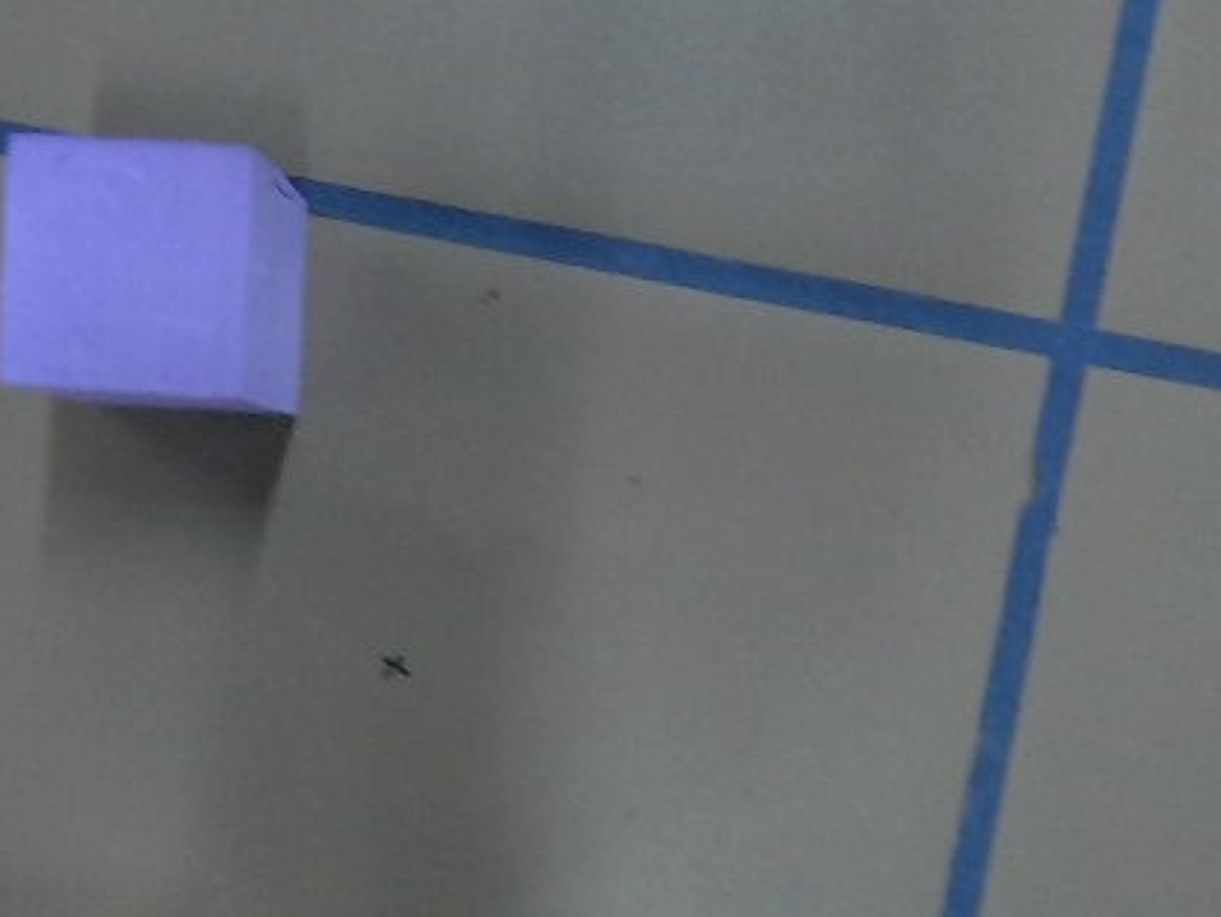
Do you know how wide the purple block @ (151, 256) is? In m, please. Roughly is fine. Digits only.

0.08

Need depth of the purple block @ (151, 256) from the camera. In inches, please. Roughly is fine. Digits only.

12

